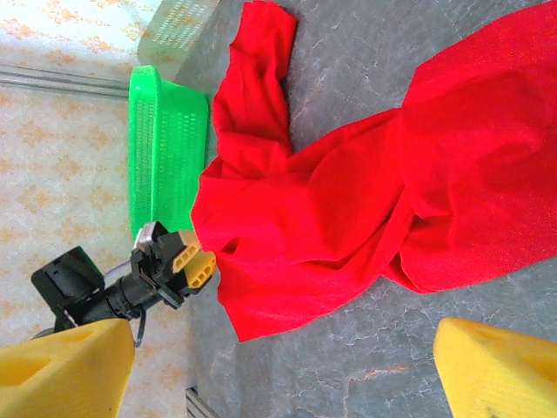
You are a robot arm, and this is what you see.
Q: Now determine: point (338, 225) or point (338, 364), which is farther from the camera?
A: point (338, 364)
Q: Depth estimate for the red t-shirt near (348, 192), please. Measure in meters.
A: 0.260 m
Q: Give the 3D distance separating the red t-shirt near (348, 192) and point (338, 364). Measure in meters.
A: 0.184 m
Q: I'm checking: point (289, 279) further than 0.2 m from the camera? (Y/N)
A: Y
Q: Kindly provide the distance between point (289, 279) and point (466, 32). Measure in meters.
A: 0.245 m
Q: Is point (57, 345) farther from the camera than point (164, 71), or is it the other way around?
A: point (164, 71)
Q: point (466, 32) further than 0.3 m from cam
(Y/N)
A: N
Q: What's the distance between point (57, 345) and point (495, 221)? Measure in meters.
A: 0.207 m
